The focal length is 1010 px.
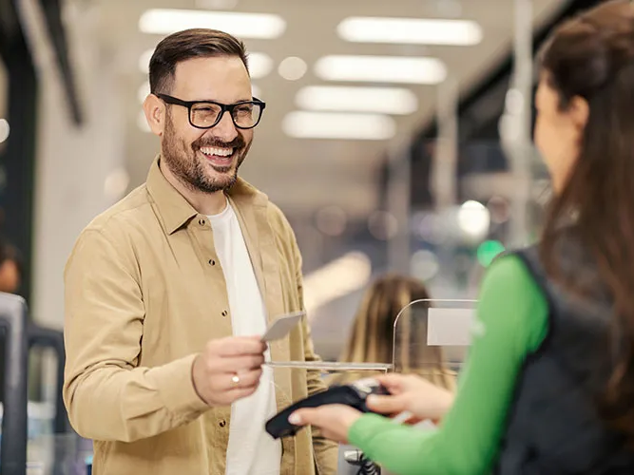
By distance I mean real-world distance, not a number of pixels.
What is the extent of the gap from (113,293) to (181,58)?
0.45 metres

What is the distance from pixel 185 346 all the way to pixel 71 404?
0.72 ft

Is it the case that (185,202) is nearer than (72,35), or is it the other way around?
(185,202)

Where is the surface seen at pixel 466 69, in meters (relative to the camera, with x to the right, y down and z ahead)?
(1.40, -1.58, 9.52)

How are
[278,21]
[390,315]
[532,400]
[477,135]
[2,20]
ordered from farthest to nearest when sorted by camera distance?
1. [477,135]
2. [278,21]
3. [2,20]
4. [390,315]
5. [532,400]

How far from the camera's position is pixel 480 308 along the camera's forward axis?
1.16 metres

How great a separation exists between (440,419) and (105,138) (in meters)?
7.98

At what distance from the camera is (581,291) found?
111 cm

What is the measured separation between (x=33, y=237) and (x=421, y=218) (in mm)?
5796

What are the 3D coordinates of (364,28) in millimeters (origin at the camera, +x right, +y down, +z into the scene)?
(370, -1623, 7887)

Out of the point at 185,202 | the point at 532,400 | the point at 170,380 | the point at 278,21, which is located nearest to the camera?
the point at 532,400

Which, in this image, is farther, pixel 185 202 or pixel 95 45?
pixel 95 45

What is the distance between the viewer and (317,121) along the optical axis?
11.9 metres

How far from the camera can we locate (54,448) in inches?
132

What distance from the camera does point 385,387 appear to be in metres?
1.47

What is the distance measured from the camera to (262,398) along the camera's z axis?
5.78ft

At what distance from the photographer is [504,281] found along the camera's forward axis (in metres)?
1.14

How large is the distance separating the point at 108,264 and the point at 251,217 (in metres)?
0.37

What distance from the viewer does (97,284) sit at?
1.67 meters

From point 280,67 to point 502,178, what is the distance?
2234 mm

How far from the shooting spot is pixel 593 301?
3.67ft

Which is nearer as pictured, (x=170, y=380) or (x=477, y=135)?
(x=170, y=380)

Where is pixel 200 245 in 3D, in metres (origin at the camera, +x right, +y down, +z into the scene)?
(-0.21, 0.01, 1.85)
